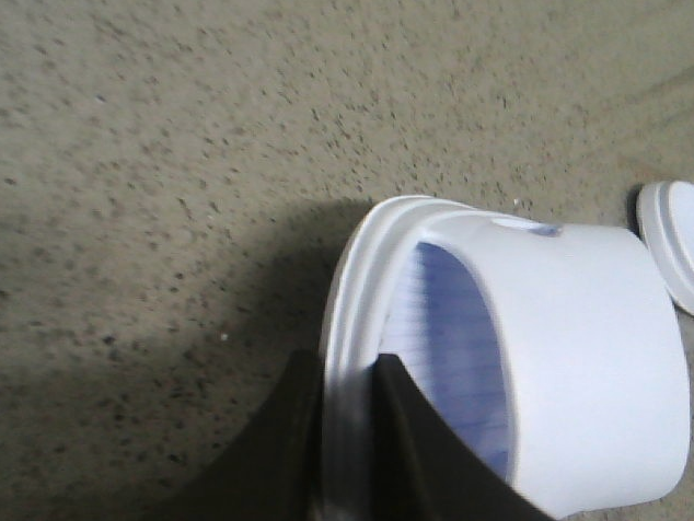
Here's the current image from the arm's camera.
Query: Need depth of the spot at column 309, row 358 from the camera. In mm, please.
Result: 109 mm.
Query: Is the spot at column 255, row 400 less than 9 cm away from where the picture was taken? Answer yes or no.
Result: No.
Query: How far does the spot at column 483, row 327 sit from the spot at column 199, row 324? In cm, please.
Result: 7.9 cm.
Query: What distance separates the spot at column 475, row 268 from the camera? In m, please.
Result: 0.143 m.
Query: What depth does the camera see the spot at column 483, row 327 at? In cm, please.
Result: 14.3 cm.
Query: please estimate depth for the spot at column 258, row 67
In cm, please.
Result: 19.1 cm.
